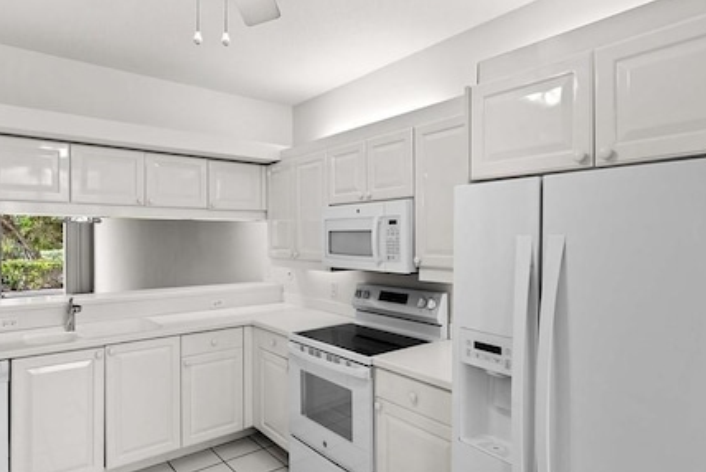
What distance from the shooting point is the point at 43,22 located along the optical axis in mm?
2440

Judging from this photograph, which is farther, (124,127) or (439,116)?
(124,127)

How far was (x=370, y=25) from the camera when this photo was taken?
2.57 meters

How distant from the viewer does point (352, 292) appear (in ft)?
10.6

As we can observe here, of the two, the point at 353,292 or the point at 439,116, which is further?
the point at 353,292

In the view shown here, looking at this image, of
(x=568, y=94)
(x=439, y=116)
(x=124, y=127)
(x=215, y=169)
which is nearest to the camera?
(x=568, y=94)

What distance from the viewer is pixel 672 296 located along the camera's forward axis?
1.15 meters

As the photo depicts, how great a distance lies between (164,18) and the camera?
244cm

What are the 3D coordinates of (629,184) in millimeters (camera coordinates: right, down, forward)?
(731, -134, 1230)

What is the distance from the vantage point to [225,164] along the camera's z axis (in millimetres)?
3430

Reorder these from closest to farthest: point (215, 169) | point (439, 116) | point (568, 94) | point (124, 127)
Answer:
point (568, 94) < point (439, 116) < point (124, 127) < point (215, 169)

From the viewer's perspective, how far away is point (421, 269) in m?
2.40

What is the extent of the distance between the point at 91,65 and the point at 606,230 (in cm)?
326

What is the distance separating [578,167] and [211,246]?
2.92m

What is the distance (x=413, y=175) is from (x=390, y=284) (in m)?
0.81

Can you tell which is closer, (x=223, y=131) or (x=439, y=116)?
(x=439, y=116)

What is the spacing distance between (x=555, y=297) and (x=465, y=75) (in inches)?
68.3

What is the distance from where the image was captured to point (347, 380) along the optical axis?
2303mm

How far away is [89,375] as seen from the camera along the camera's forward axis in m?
2.52

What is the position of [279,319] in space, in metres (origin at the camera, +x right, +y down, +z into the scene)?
(-0.54, 0.62, 3.25)

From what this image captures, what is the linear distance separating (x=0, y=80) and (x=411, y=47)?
2.53 metres

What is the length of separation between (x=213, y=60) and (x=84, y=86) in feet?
2.95

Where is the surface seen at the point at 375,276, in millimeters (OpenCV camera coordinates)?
(148, 286, 3095)
